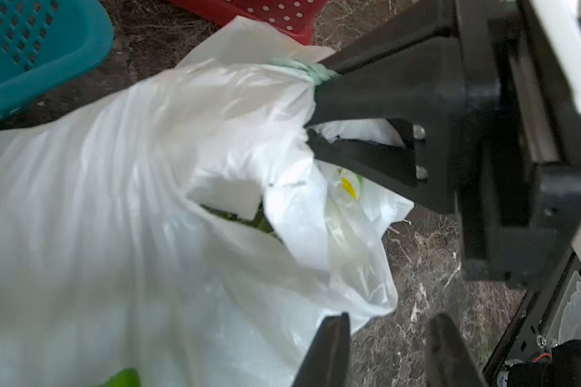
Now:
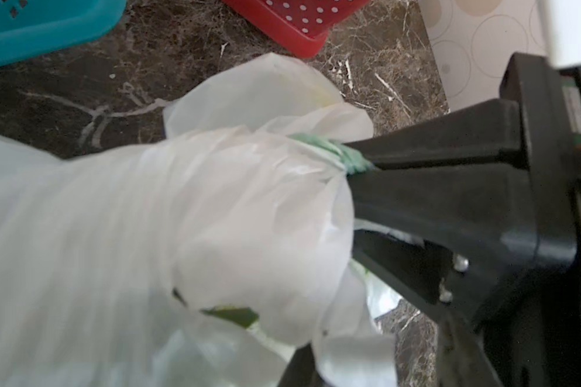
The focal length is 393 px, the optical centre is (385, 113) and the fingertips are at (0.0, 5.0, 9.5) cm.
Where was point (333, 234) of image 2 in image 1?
[283, 116]
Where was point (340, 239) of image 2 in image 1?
[290, 119]
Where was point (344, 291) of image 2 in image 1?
[292, 153]
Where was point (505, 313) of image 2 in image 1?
[473, 173]
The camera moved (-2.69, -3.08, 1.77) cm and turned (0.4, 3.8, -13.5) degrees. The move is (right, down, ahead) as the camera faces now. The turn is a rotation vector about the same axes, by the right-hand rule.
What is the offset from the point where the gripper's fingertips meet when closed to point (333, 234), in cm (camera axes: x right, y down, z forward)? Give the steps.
In image 1: (283, 116)
Lens distortion: small
Corrected for the turn = (283, 116) rotated by (-0.4, -3.8, 13.5) degrees = (257, 91)
Disparity in y = 91 - 234 = -143 px
Pixels from centre = 91 - 113 = -22 px
Depth = (focal length * move down - pixels from centre * move ahead) / disparity = (393 * (-3.08) - (-22) * 1.77) / (-143) = (-1210.44 - (-38.94)) / (-143) = -1171.5 / (-143) = 8.2 cm
Right of the camera ≈ -1.1 cm
Down from the camera ≈ 2.3 cm
Offset = (right, down, depth) - fingertips = (-1.1, 2.3, 8.2) - (0.0, 5.0, 9.5) = (-1.1, -2.7, -1.3) cm
Between the fingers? no
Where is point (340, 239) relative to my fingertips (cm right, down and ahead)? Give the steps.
In image 1: (290, 119)
Lens distortion: small
Corrected for the turn = (290, 119) rotated by (-0.4, -3.8, 13.5) degrees = (263, 96)
Disparity in y = 96 - 239 = -143 px
Pixels from centre = 96 - 113 = -17 px
Depth = (focal length * move down - pixels from centre * move ahead) / disparity = (393 * (-3.08) - (-17) * 1.77) / (-143) = (-1210.44 - (-30.09)) / (-143) = -1180.35 / (-143) = 8.3 cm
Right of the camera ≈ -0.9 cm
Down from the camera ≈ 2.5 cm
Offset = (right, down, depth) - fingertips = (-0.9, 2.5, 8.3) - (0.0, 5.0, 9.5) = (-0.9, -2.5, -1.2) cm
Between the fingers? no
